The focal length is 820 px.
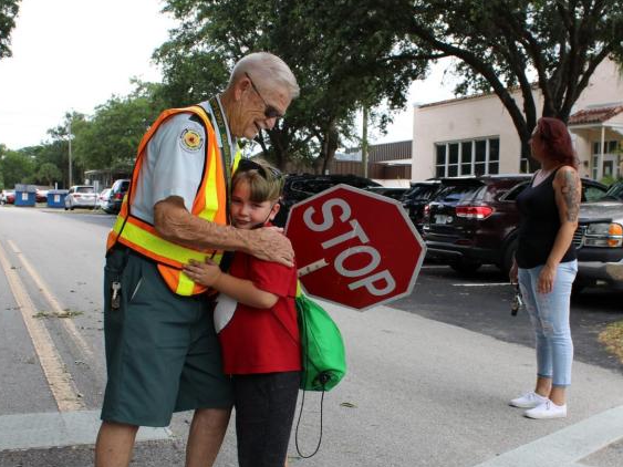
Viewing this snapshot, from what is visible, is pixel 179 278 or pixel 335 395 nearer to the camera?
pixel 179 278

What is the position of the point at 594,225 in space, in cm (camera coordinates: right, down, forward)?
(351, -10, 1011)

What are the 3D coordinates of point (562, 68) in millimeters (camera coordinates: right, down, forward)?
(5758, -3783, 18890)

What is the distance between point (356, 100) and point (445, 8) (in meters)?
6.95

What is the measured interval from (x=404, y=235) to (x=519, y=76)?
17479mm

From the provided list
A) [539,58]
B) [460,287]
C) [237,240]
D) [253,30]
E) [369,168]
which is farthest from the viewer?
[369,168]

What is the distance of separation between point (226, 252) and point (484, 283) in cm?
1087

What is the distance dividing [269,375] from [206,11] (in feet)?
92.9

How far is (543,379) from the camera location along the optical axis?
5547 mm

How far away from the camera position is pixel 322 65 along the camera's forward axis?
64.7 feet

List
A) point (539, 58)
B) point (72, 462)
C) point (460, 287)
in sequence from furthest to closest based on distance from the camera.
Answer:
point (539, 58), point (460, 287), point (72, 462)

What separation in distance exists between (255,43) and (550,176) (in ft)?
86.2

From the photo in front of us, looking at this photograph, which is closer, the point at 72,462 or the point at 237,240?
the point at 237,240

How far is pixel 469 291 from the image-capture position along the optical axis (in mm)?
12414

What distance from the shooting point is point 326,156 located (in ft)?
119

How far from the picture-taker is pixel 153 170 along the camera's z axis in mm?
3030

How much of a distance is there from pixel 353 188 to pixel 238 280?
0.65 meters

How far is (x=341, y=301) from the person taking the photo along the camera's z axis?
351 cm

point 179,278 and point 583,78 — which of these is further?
point 583,78

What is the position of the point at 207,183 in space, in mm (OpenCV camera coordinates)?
(-382, -184, 3027)

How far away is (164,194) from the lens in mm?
2941

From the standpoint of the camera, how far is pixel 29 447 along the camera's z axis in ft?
14.6

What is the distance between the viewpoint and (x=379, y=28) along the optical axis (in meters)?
18.2
